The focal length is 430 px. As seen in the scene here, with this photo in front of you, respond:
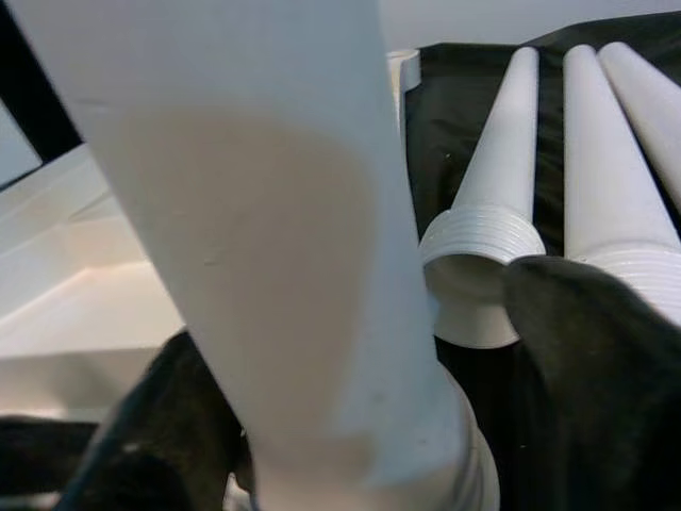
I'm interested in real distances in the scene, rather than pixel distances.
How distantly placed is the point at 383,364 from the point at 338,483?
0.024 m

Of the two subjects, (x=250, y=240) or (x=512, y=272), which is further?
(x=512, y=272)

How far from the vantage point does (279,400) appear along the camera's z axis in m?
0.061

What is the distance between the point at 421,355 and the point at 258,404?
0.026 metres

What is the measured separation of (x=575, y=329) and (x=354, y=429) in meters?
0.039

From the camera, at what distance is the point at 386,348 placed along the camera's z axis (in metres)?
0.060

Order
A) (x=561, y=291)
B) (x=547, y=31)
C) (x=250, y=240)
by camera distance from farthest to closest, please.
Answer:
(x=547, y=31), (x=561, y=291), (x=250, y=240)

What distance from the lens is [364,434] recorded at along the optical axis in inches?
2.50

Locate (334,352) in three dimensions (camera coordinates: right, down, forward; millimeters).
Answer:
(-1, 13, 57)

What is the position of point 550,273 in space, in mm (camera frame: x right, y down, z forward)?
(40, 4, 81)

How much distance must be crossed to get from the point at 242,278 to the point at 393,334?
0.073 feet

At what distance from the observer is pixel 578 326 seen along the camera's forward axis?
0.229ft

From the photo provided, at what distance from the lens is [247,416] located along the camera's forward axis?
0.066m

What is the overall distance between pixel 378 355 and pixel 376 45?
0.041m

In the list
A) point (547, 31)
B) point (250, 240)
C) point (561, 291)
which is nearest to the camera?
point (250, 240)

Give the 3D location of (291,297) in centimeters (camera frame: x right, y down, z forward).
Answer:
(-0.6, 0.6, 5.4)

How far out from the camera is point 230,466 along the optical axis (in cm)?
6.7

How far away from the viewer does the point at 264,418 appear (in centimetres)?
6.4

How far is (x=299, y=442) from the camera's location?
65 mm

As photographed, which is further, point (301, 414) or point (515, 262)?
point (515, 262)

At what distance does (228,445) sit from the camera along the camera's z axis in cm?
6.5
